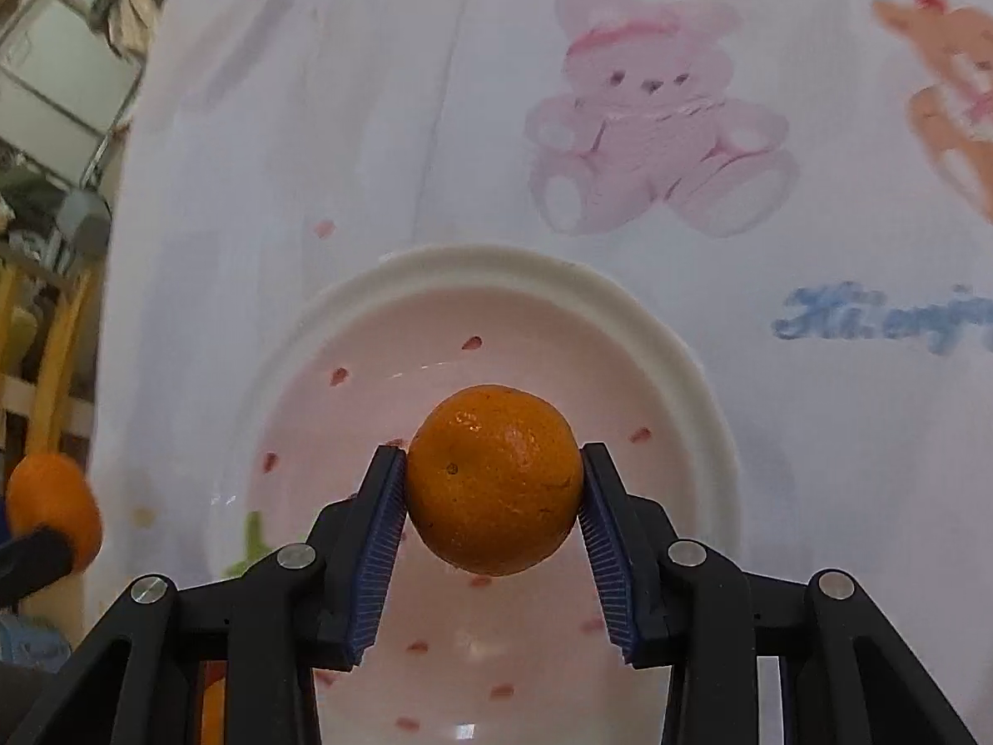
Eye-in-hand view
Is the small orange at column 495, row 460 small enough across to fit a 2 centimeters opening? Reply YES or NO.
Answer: NO
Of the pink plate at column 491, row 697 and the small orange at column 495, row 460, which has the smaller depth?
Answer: The small orange
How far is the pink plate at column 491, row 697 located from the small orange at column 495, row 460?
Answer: 11 centimeters
